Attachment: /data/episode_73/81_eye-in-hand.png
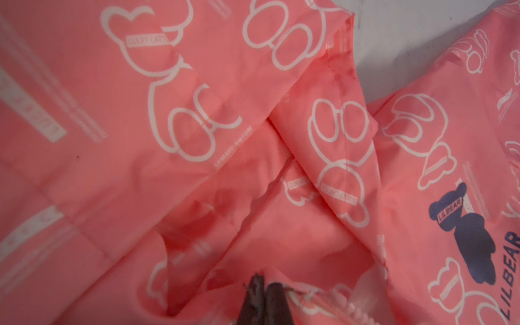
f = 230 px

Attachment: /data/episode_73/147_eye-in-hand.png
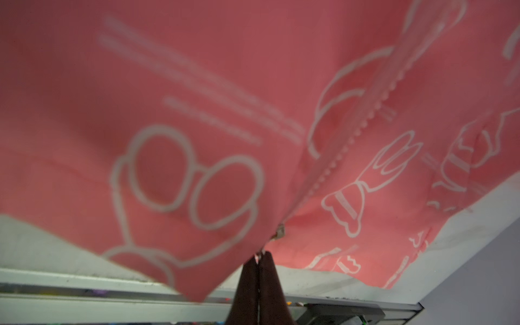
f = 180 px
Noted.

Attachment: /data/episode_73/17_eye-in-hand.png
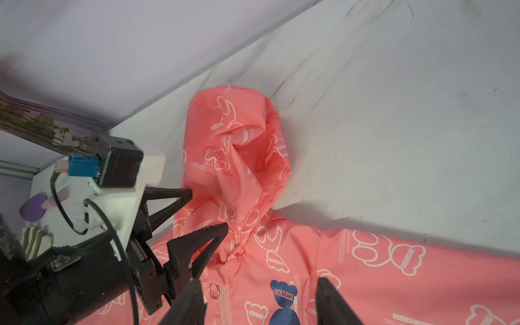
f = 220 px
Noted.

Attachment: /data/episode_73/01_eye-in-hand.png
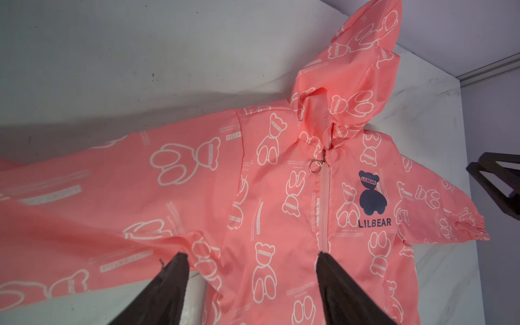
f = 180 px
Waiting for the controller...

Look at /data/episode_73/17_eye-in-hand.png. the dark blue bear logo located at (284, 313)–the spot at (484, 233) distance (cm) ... 23.0
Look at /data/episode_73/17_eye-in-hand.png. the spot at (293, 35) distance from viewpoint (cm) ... 39.1
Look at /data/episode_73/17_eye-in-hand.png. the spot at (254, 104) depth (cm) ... 30.4
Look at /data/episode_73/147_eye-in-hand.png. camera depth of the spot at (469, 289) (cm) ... 37.6
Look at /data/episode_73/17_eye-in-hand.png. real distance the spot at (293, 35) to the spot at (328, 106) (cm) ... 15.3
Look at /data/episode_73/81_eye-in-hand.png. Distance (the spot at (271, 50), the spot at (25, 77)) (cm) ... 10.0
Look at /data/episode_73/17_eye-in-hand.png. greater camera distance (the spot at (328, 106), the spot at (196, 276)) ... spot at (328, 106)
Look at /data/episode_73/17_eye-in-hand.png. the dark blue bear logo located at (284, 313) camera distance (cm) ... 26.7
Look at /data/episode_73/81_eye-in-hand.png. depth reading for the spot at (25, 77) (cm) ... 8.6
